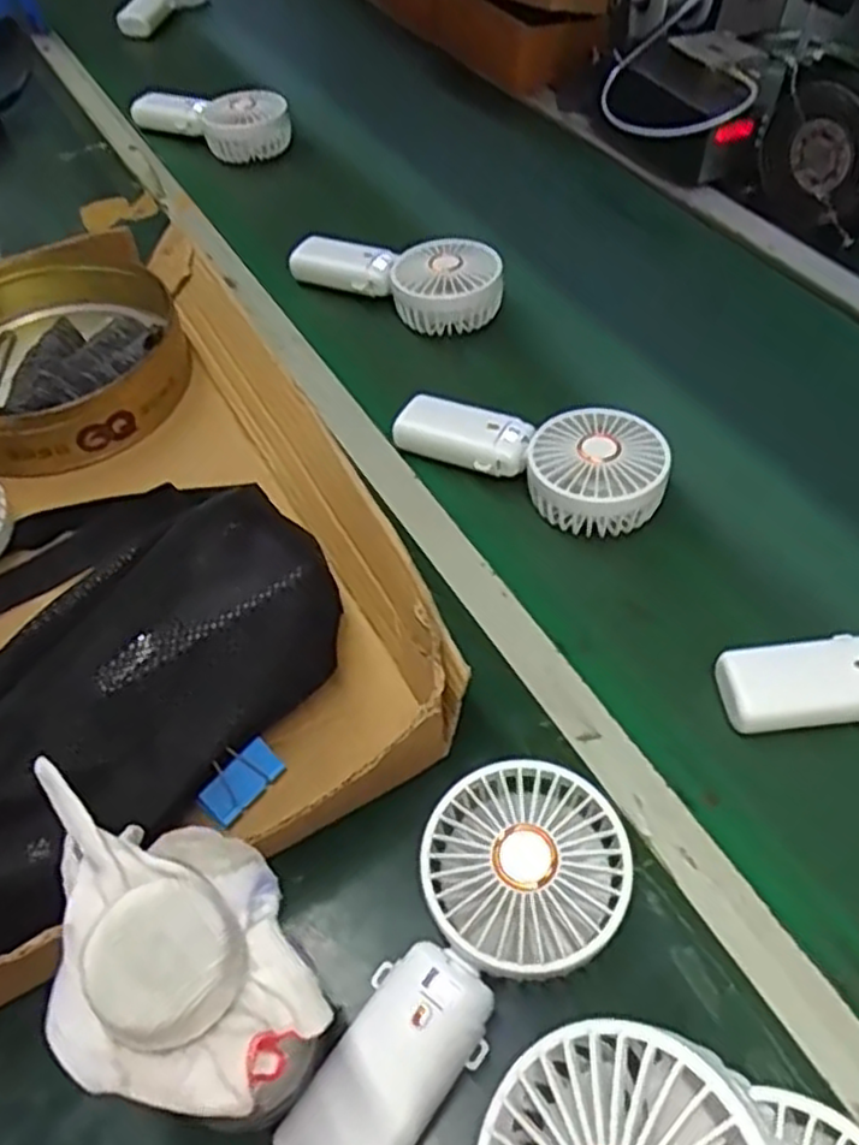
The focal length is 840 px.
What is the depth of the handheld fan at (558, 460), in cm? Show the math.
Edges: (393, 441), (672, 462)
Actual size ≈ 19.0 cm
Size in pixels = √((672 − 393)² + (462 − 441)²) = 280 px
Distance = focal length × actual size / size in pixels = 840 × 19.0 / 280 = 57.0 cm
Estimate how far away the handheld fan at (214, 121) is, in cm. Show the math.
Edges: (136, 124), (291, 120)
Actual size ≈ 16.8 cm
Size in pixels = √((291 − 136)² + (124 − 120)²) = 155 px
Distance = focal length × actual size / size in pixels = 840 × 16.8 / 155 = 91.0 cm
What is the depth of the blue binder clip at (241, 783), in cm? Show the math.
Edges: (271, 749), (207, 815)
Actual size ≈ 4.6 cm
Size in pixels = √((271 − 207)² + (815 − 749)²) = 92 px
Distance = focal length × actual size / size in pixels = 840 × 4.6 / 92 = 42.0 cm
